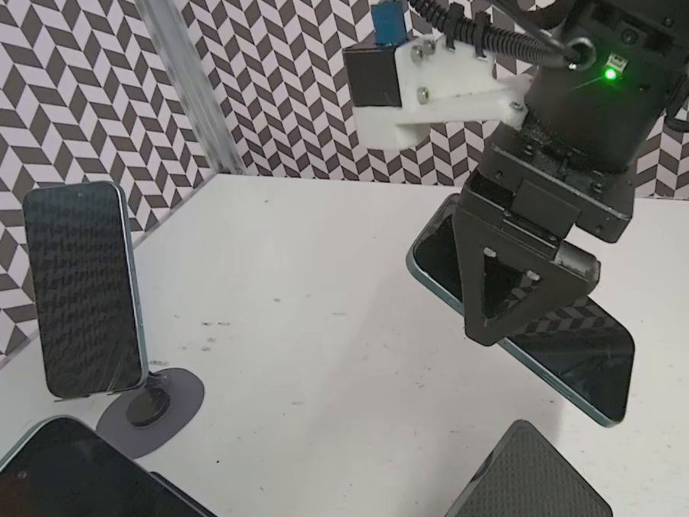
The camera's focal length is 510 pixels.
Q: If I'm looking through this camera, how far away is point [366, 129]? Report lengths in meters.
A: 0.260
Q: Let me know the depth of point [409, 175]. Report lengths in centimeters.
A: 75.0
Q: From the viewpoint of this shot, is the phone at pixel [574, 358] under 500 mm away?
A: yep
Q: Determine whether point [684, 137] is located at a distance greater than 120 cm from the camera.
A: nope
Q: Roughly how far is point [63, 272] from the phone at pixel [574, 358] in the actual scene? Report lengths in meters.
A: 0.373
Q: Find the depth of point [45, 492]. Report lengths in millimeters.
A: 258
